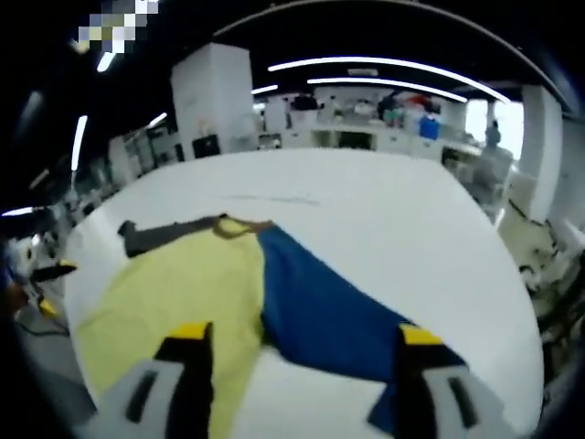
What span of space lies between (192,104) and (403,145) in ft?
9.843

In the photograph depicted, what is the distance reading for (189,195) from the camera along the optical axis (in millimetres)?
576

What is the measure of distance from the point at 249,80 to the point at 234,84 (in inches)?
18.11

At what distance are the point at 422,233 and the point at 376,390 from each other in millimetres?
277

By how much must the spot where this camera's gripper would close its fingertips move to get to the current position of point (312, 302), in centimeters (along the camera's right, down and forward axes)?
(0.3, 1.9, 8.5)

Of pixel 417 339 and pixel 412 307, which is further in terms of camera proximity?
pixel 412 307

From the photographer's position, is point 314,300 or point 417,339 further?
point 314,300

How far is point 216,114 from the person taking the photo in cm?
211.2

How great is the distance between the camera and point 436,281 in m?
0.213

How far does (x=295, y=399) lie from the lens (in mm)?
128

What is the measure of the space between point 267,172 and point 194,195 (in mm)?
271

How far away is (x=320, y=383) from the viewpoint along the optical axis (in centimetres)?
13.9

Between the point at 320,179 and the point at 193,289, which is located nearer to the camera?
the point at 193,289

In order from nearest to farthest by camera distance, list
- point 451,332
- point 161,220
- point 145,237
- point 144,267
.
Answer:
1. point 451,332
2. point 144,267
3. point 145,237
4. point 161,220

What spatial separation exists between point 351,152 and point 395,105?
5.541 meters

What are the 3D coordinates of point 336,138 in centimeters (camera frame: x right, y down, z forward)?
(61.2, -165.5, 284.6)

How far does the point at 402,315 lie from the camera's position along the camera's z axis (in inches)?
7.07

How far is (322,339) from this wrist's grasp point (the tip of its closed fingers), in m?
0.065

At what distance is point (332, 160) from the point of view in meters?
0.714

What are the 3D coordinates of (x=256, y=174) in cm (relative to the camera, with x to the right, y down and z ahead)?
(-15.6, -22.9, 64.9)

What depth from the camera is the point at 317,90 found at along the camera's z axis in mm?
4653

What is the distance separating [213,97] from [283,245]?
286.4 cm

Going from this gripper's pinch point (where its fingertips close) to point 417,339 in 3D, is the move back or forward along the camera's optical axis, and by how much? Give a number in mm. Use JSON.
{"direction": "back", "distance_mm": 47}

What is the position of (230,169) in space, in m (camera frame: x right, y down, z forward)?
(-0.306, -0.302, 0.771)

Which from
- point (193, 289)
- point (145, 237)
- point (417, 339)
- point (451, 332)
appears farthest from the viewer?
point (145, 237)

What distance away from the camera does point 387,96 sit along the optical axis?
4180mm

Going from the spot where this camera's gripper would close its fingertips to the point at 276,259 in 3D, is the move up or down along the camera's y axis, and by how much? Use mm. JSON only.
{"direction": "up", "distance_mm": 25}
